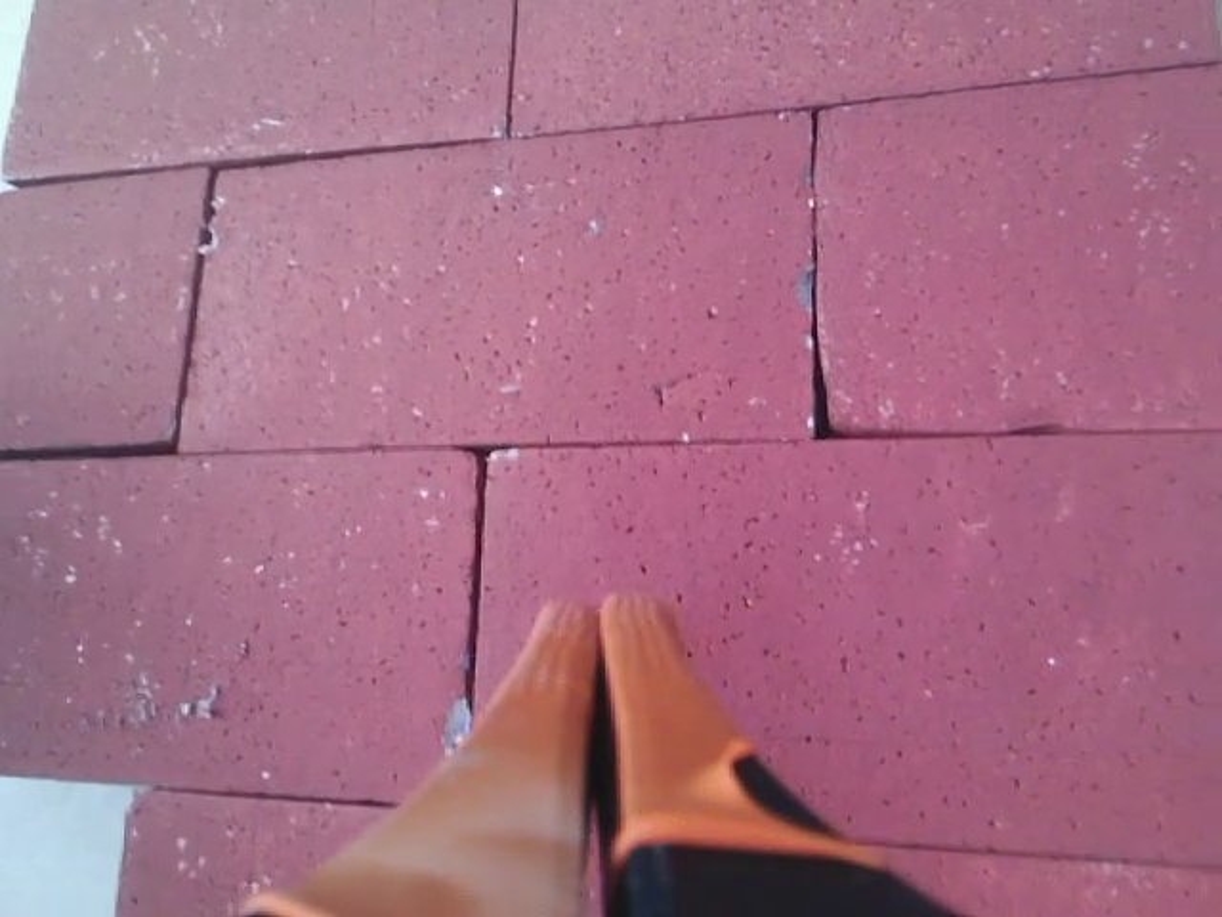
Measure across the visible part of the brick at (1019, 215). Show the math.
Physical size ≈ 11.3 cm
Endpoints: (1018, 89), (1022, 427)
Size in the image = √((1022 - 1018)² + (427 - 89)²) = 338 px
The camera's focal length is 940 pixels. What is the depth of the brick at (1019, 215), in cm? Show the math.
Distance = focal length · physical size / size in the image = 940 · 11.3 / 338 = 31.4 cm
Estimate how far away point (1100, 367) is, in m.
0.28
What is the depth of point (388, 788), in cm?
31.2
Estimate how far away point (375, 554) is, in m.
0.33
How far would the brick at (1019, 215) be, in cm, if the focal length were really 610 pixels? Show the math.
Distance = focal length · physical size / size in the image = 610 · 11.3 / 338 = 20.4 cm
